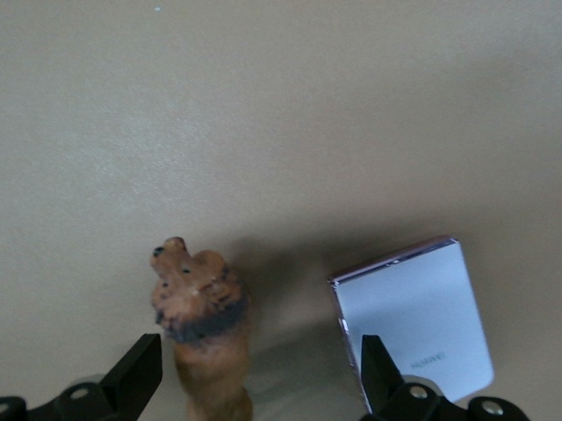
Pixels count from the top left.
[request] Suppose the arm on whichever side of the frame is closer handles the phone at pixel column 420, row 318. Is that the right-side arm?
[reply] yes
[request] After spinning the image half a turn, is the phone at pixel column 420, row 318 on the left-hand side?
[reply] yes
